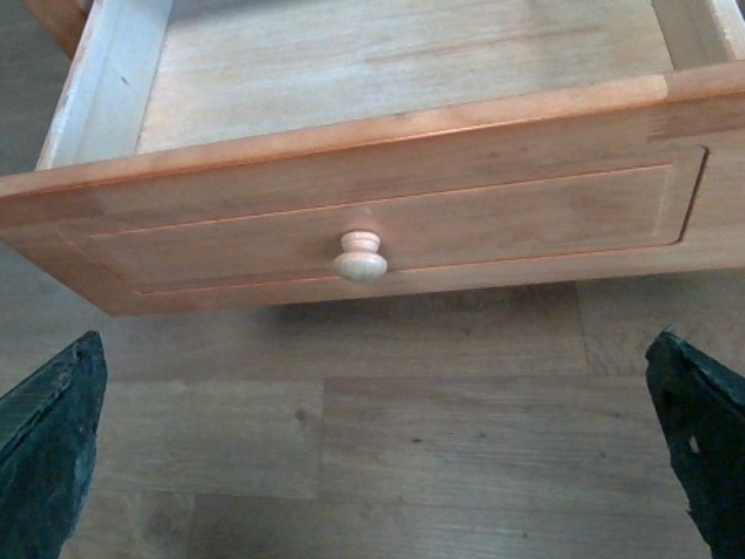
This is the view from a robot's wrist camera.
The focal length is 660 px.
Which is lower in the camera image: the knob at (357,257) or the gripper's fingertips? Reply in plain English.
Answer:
In the camera image, the gripper's fingertips appear lower than the knob at (357,257).
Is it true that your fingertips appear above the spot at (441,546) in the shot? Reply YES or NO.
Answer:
YES.
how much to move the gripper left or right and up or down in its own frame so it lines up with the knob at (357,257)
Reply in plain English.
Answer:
Aligning the claw with the knob at (357,257) in the gripper's frame takes 0.5 in to the right and 4.1 in down.
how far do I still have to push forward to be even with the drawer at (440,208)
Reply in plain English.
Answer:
Only counting the approach direction, the drawer at (440,208) is forward of the fingertip plane by 6.9 in.
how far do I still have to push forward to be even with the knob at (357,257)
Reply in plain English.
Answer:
Only counting the approach direction, the knob at (357,257) is forward of the fingertip plane by 6.9 in.
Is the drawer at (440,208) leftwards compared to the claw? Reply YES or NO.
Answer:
NO
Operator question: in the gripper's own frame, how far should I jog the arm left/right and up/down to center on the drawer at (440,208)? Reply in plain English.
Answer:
To line the gripper up with the drawer at (440,208) in its own frame, it should move 1.9 in to the right and 3.1 in down.
